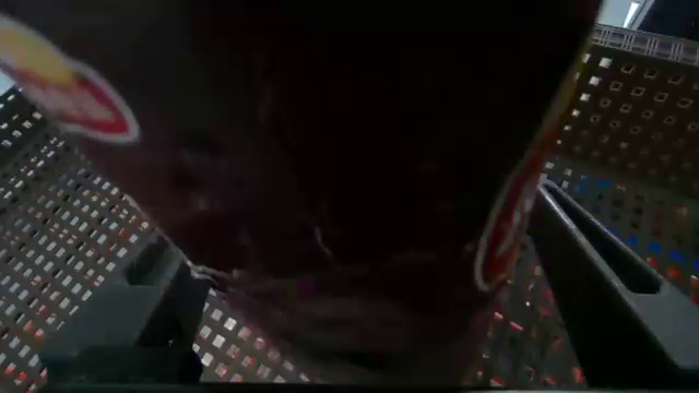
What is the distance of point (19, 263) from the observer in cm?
25.1

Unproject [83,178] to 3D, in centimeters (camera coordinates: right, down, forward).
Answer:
(-20.4, -1.8, 27.2)

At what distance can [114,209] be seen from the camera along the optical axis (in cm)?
25.8

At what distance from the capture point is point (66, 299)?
0.235 meters

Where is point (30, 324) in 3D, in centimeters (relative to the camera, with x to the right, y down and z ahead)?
(-20.7, 8.0, 23.0)

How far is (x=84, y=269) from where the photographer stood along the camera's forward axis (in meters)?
0.243

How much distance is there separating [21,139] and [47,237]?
0.097m

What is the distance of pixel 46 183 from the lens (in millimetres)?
275

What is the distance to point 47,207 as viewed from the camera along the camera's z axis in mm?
268

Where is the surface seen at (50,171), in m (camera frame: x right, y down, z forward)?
(-0.233, -0.023, 0.278)

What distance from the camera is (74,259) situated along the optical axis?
24.7 centimetres

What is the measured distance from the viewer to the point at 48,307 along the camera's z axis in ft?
0.770

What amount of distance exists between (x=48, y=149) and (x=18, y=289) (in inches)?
4.39

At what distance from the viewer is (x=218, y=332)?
0.199 meters
